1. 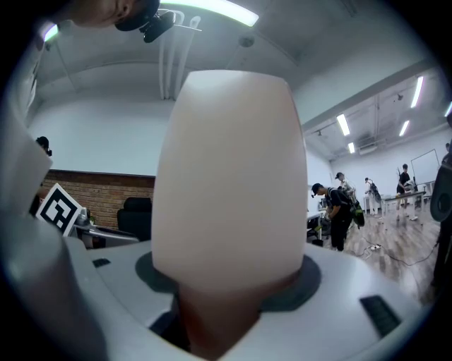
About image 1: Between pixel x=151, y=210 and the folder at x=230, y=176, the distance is 55.4 in.
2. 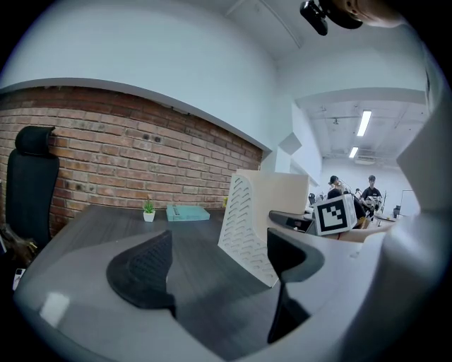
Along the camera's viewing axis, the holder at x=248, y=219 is 12.5 in out.
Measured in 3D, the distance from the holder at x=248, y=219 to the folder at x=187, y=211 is 17.1 in.
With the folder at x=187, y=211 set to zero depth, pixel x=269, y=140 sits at 17.5 in.
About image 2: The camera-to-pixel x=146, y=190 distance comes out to 22.4 in.
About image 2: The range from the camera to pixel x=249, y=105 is 32.7 in.
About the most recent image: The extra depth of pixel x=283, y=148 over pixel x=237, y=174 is 29.6 in.
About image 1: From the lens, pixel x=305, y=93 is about 43.8 in away.
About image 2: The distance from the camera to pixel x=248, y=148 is 41.8 in.
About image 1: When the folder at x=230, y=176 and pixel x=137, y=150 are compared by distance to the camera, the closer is the folder at x=230, y=176.
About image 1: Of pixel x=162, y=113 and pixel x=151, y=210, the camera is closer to pixel x=151, y=210.
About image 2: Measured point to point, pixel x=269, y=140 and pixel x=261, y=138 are 6.5 in apart.
